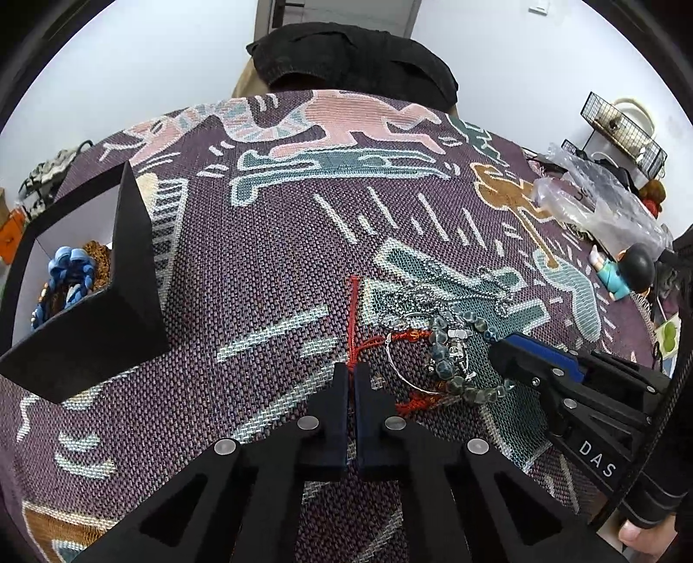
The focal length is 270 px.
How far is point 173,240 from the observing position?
0.511 ft

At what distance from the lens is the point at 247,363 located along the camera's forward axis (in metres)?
0.124

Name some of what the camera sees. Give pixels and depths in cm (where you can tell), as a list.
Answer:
- black box (129,277): 8.9 cm
- red cord (352,315)

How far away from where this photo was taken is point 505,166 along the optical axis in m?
0.341

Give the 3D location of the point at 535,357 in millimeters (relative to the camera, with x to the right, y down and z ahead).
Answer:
(98, 30, 112)

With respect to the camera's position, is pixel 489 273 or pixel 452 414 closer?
pixel 452 414

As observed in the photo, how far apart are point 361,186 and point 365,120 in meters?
0.172

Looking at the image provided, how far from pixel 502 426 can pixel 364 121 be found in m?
0.370

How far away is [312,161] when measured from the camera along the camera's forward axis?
0.229m

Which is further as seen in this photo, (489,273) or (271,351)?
(489,273)

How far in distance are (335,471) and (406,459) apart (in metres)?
0.020

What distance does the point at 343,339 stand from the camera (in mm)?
140

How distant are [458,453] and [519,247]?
227 millimetres

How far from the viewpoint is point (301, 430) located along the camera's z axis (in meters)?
0.075

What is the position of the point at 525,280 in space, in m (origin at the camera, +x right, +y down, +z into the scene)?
(0.153, -0.018, 0.195)

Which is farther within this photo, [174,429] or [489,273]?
[489,273]

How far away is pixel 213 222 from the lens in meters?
0.169

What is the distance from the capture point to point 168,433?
9.5 cm
